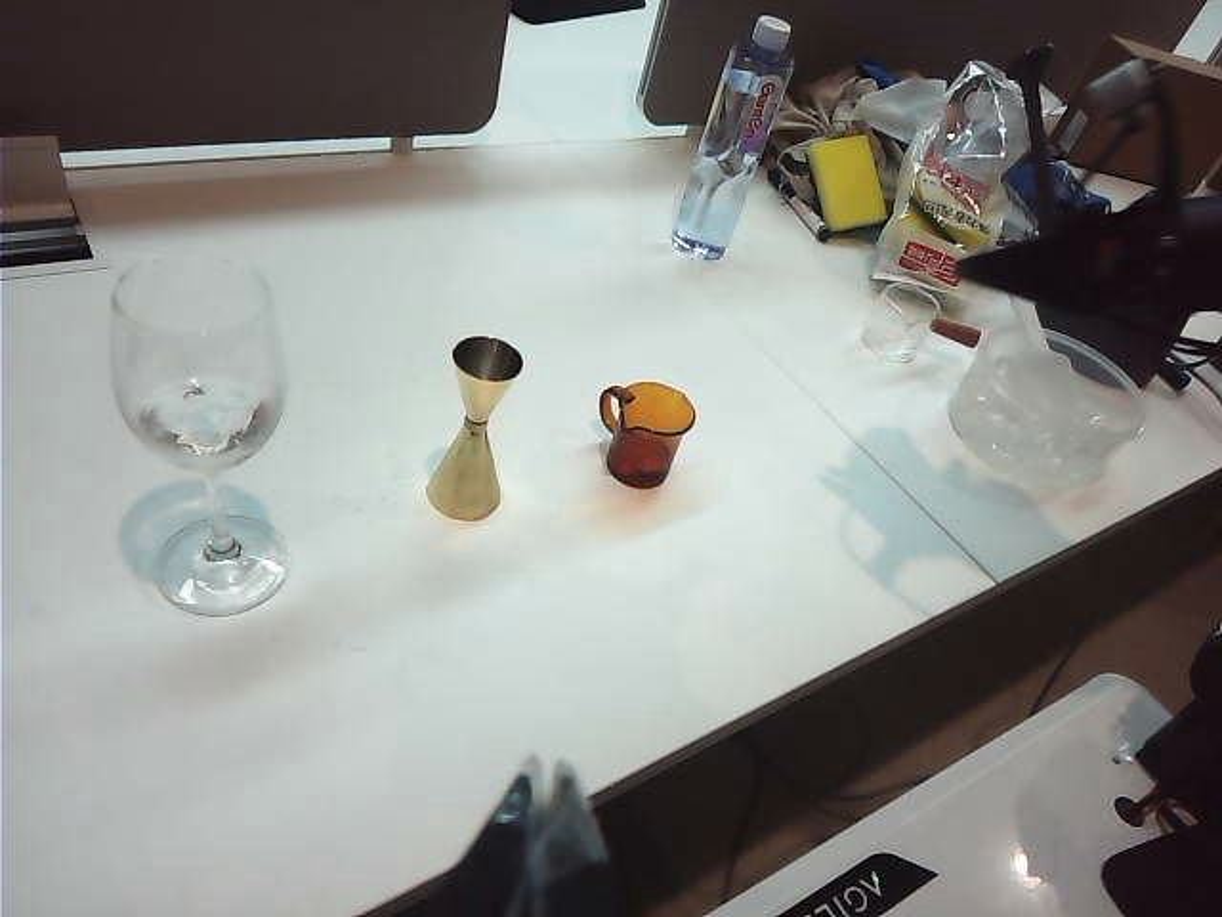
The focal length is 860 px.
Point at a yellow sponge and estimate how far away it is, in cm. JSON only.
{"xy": [842, 163], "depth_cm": 101.7}
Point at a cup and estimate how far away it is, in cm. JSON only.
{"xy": [646, 415], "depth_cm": 64.8}
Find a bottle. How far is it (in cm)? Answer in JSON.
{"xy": [757, 71], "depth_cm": 80.1}
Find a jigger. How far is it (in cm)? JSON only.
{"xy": [464, 488], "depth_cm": 59.3}
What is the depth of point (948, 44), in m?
1.19
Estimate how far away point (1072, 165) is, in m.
1.43
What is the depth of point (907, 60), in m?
1.18
